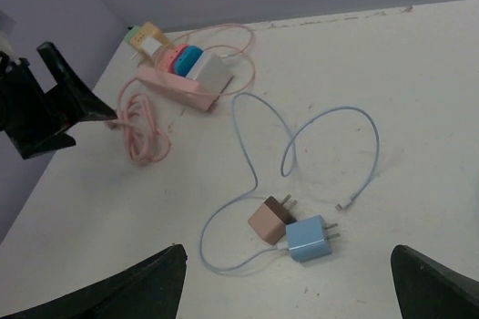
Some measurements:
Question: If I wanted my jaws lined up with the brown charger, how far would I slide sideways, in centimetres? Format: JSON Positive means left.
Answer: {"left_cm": 2.5}

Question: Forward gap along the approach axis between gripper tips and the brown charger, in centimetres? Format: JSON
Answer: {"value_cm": 18.2}

